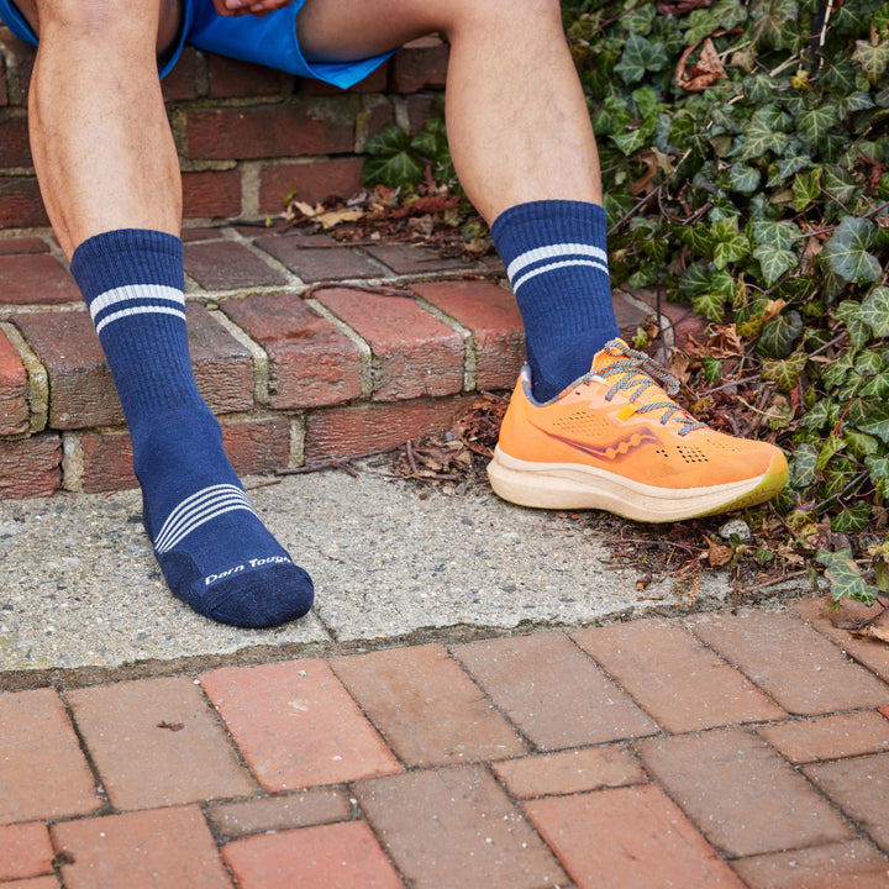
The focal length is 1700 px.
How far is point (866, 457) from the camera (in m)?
1.632
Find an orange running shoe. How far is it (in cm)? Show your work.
Pixel: (626, 448)
Opposite edges: (500, 429), (787, 473)
Apparent span = sqrt((787 - 500)^2 + (473 - 429)^2) = 290 px
Actual span: about 27.5 cm
Depth = focal length * actual span / apparent span = 1700 * 27.5 / 290 = 161.2 cm
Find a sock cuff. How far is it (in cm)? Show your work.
Pixel: (548, 226)
Opposite edges: (492, 232), (606, 221)
Apparent span = sqrt((606 - 492)^2 + (232 - 221)^2) = 115 px
Actual span: about 11.5 cm
Depth = focal length * actual span / apparent span = 1700 * 11.5 / 115 = 170.0 cm
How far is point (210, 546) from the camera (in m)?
1.461
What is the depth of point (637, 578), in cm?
155.3
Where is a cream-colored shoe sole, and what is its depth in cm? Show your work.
Pixel: (624, 490)
Opposite edges: (490, 483), (772, 495)
Apparent span = sqrt((772 - 490)^2 + (495 - 483)^2) = 282 px
Actual span: about 26.9 cm
Depth = focal length * actual span / apparent span = 1700 * 26.9 / 282 = 162.2 cm
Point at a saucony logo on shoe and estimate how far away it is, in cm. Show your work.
Pixel: (609, 447)
Opposite edges: (531, 424), (658, 443)
Apparent span = sqrt((658 - 531)^2 + (443 - 424)^2) = 128 px
Actual span: about 12.1 cm
Depth = focal length * actual span / apparent span = 1700 * 12.1 / 128 = 160.7 cm
